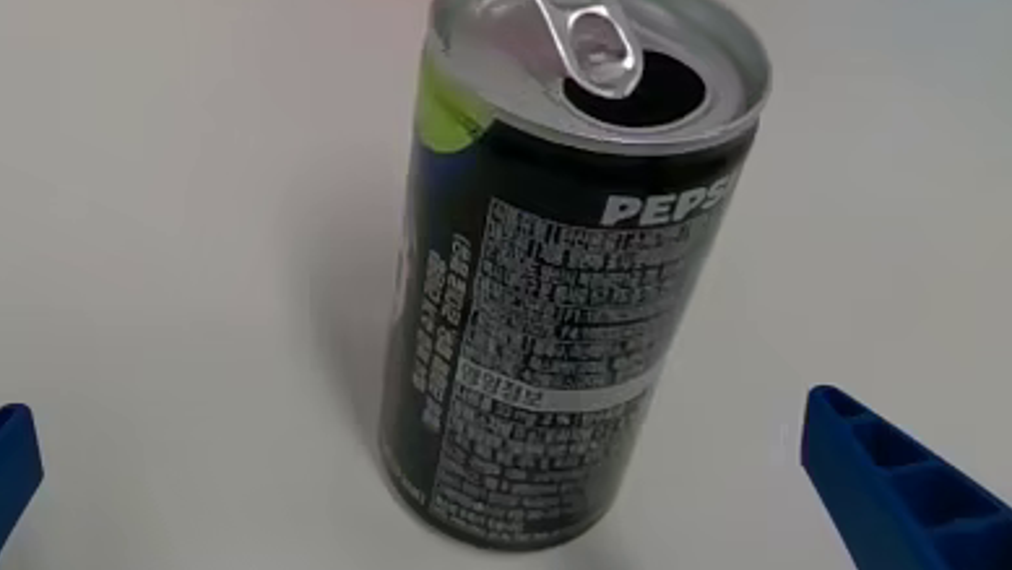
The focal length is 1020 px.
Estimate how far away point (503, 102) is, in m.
0.142
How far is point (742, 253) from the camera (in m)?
0.275
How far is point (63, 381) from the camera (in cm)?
22.1
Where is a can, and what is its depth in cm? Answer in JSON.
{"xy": [571, 165], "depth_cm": 13.9}
